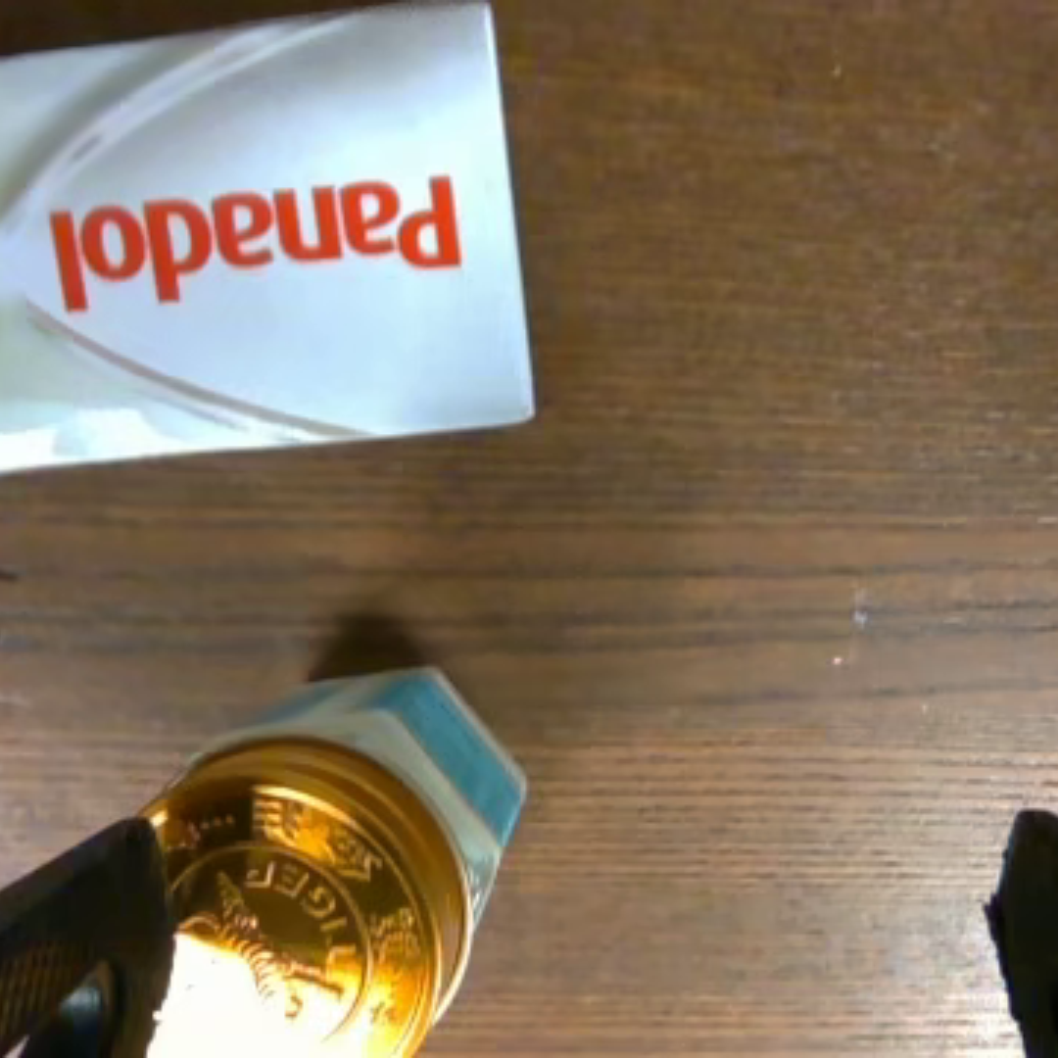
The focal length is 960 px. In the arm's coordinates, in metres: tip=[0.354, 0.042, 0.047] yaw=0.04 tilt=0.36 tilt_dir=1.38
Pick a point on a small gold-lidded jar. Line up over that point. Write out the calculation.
Small gold-lidded jar: at (333, 821)
Where the gripper would land: (554, 701)
Gap right in the picture ≈ -0.025 m
Gap up in the picture ≈ 0.003 m
Picture right, in the arm's axes = (cos(yaw), sin(yaw)) = (cos(0.04), sin(0.04)) = (0.999, 0.040)
Picture up, in the arm's axes = (-sin(yaw), cos(yaw)) = (-0.040, 0.999)
Move = gap right × picture right + gap up × picture up = -0.025 × (0.999, 0.040) + 0.003 × (-0.040, 0.999) = (-0.025, 0.002) m
Target = tip + move = (0.354, 0.042) + (-0.025, 0.002) = (0.329, 0.044) m
Length of the move = √((-0.025)² + 0.002²) = 0.025 m
Lined up to begin with (within 0.02 m)? 0.025 ≥ 0.02, so no
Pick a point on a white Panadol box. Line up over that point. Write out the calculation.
White Panadol box: at (151, 248)
Where the gripper would land: (554, 701)
Gap right in the picture ≈ -0.049 m
Gap up in the picture ≈ 0.065 m
Picture right, in the arm's axes = (cos(yaw), sin(yaw)) = (cos(0.04), sin(0.04)) = (0.999, 0.040)
Picture up, in the arm's axes = (-sin(yaw), cos(yaw)) = (-0.040, 0.999)
Move = gap right × picture right + gap up × picture up = -0.049 × (0.999, 0.040) + 0.065 × (-0.040, 0.999) = (-0.052, 0.063) m
Target = tip + move = (0.354, 0.042) + (-0.052, 0.063) = (0.302, 0.105) m
Length of the move = √((-0.052)² + 0.063²) = 0.082 m
Lined up to begin with (within 0.02 m)? 0.082 ≥ 0.02, so no
